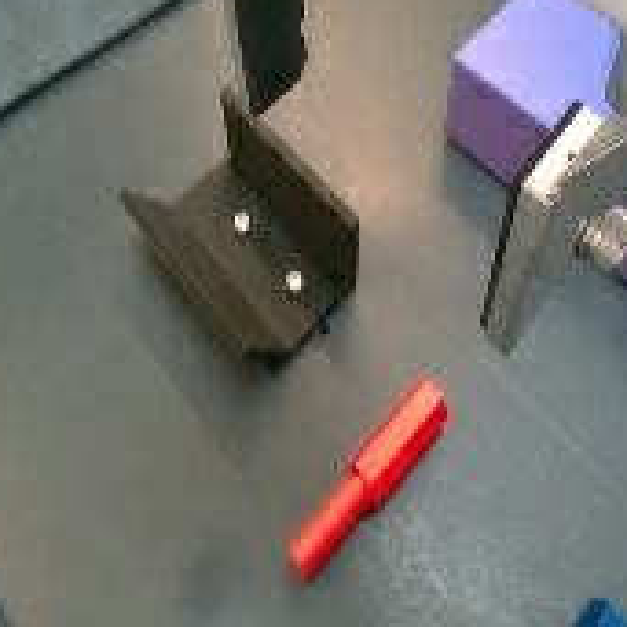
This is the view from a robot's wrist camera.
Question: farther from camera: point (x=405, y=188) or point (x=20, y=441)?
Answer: point (x=405, y=188)

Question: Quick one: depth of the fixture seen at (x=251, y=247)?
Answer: 368 millimetres

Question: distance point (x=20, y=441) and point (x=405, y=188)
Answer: 264 millimetres

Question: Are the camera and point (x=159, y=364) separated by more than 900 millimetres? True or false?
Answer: false

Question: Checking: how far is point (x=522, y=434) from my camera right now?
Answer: 313 millimetres

